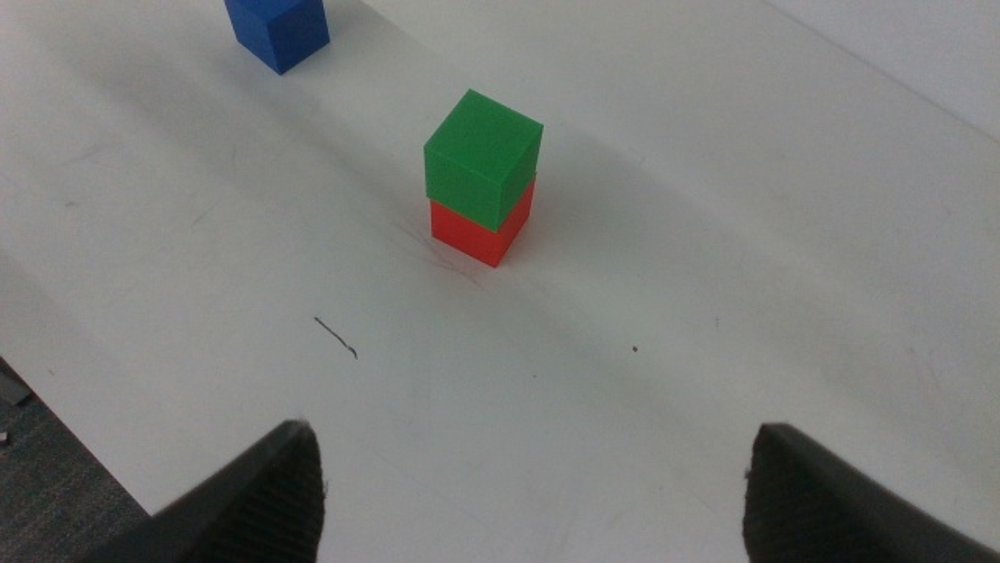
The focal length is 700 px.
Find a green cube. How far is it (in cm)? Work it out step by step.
Location: (480, 149)
Edge pixels: (454, 209), (505, 107)
Size in pixels = sqrt((505 - 454)**2 + (209 - 107)**2) = 114 px
Physical size ~ 6.7 cm
Distance from the camera = focal length * physical size / size in pixels = 700 * 6.7 / 114 = 41.1 cm
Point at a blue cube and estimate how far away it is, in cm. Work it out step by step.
Location: (278, 25)
Edge pixels: (238, 37), (328, 37)
Size in pixels = 328 - 238 = 90 px
Physical size ~ 6.6 cm
Distance from the camera = focal length * physical size / size in pixels = 700 * 6.6 / 90 = 51.3 cm
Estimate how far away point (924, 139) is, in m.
0.559
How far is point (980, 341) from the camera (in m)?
0.475
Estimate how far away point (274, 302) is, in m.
0.445
